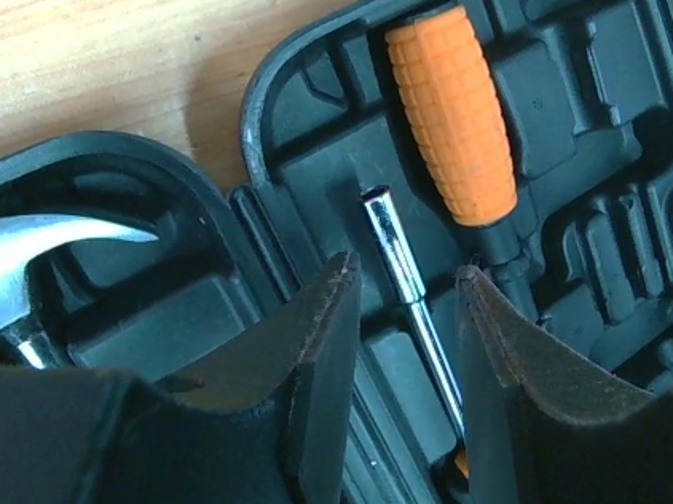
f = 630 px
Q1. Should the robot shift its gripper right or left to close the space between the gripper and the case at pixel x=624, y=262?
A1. right

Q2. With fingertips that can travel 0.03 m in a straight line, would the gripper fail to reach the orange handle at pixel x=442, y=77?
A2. yes

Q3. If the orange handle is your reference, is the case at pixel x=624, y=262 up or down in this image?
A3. down

